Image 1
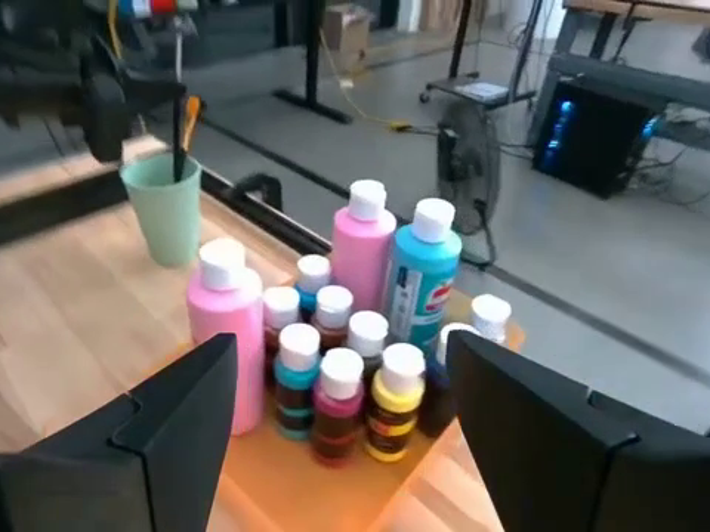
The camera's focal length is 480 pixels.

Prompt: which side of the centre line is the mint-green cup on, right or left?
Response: left

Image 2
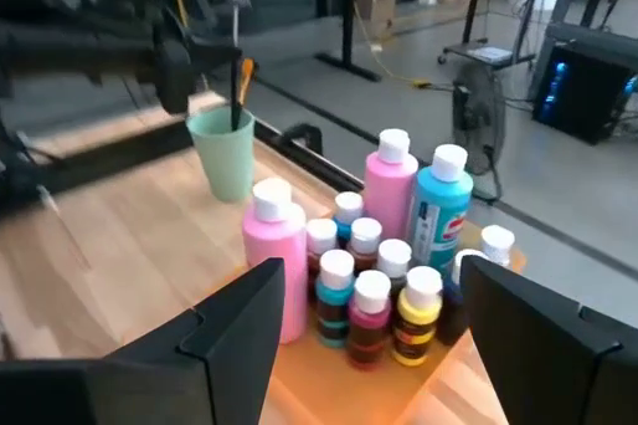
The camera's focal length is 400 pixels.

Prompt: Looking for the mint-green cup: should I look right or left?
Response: left

